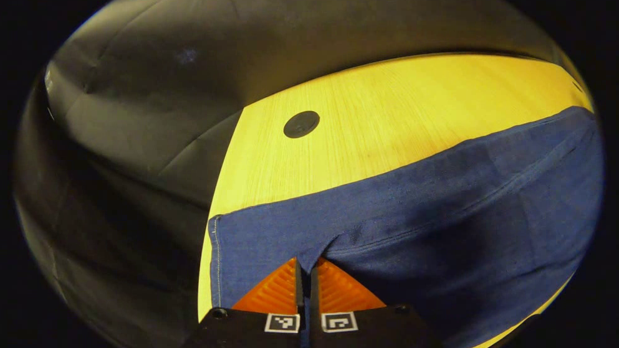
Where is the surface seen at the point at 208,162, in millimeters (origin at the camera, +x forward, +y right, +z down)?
(445, -248, -34)

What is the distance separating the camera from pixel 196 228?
1.698ft

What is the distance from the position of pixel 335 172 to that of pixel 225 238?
0.487ft

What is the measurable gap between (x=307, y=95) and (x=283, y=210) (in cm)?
23.0

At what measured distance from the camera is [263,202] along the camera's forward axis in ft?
0.734

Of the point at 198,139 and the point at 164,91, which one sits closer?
the point at 164,91

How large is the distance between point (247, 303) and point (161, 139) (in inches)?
17.73

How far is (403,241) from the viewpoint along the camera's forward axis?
0.126m

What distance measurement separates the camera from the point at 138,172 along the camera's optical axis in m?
0.380

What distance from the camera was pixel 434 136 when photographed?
0.176m

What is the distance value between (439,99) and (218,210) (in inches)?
13.50

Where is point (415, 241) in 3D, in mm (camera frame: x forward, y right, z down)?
(123, 77, 55)

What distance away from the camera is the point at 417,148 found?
17.7 cm

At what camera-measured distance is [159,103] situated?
300 millimetres

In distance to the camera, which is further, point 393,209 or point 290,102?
point 290,102

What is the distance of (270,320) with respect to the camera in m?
0.060

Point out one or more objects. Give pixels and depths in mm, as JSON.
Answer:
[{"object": "yellow wooden table", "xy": [394, 106], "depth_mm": 223}]

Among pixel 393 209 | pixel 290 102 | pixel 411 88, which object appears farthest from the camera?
pixel 290 102
